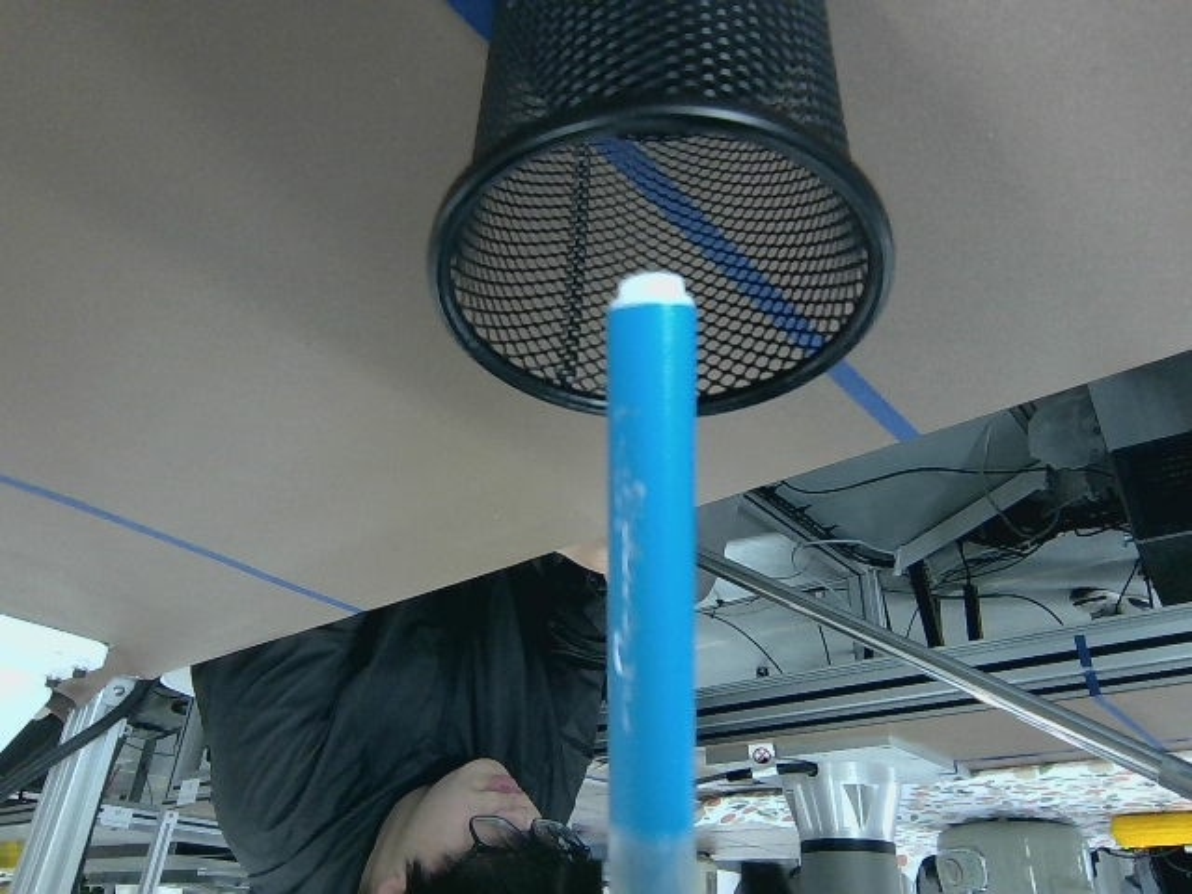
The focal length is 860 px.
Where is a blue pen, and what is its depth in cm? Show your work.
Position in the image: (650, 596)
Edges: (608, 582), (693, 582)
Apparent span = 693 - 608 = 85 px
Physical span: about 1.3 cm
Distance from the camera = focal length * physical span / apparent span = 860 * 1.3 / 85 = 13.2 cm
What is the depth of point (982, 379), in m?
0.350
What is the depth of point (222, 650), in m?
0.757
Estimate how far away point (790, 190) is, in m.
0.208
